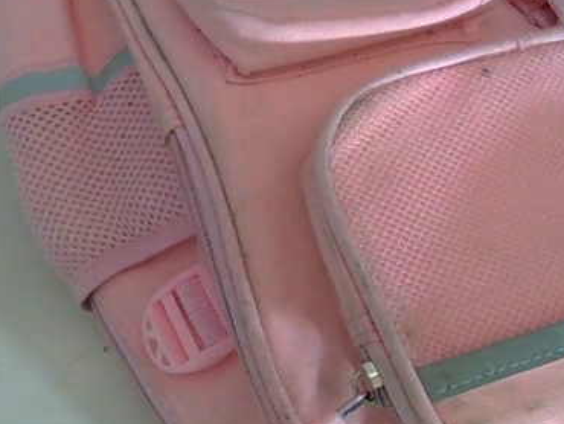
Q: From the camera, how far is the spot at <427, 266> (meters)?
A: About 0.171 m from the camera.
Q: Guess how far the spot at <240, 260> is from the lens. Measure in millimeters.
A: I'd estimate 176 mm.
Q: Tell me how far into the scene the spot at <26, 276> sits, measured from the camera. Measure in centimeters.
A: I'd estimate 26.9 cm.
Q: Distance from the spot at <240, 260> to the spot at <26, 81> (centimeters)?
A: Approximately 12.9 cm.
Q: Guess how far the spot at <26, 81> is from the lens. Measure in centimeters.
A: Looks like 24.0 cm.
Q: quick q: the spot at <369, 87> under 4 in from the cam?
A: No
